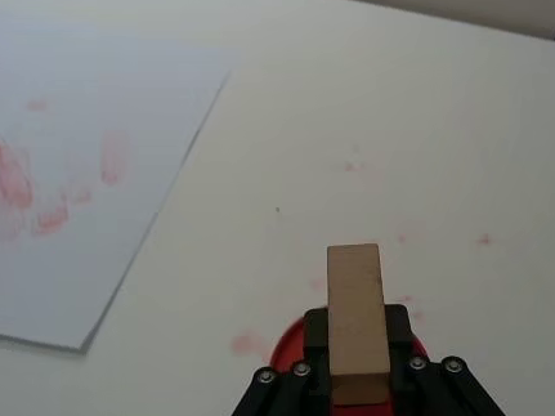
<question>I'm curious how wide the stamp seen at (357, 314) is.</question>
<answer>0.7 inches.</answer>
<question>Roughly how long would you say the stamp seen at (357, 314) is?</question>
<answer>1.9 inches.</answer>
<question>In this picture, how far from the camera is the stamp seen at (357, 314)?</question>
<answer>6.2 inches.</answer>
